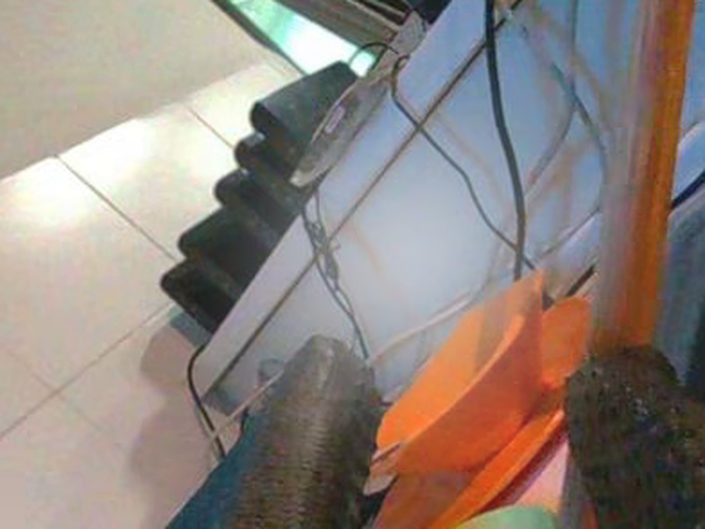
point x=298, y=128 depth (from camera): 0.83 m.
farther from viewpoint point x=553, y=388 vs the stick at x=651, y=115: Point x=553, y=388.
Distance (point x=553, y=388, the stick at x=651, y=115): 0.39 m.
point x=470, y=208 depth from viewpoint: 0.62 m.
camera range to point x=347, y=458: 0.08 m.
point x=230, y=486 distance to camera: 0.07 m.
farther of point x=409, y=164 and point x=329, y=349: Point x=409, y=164.
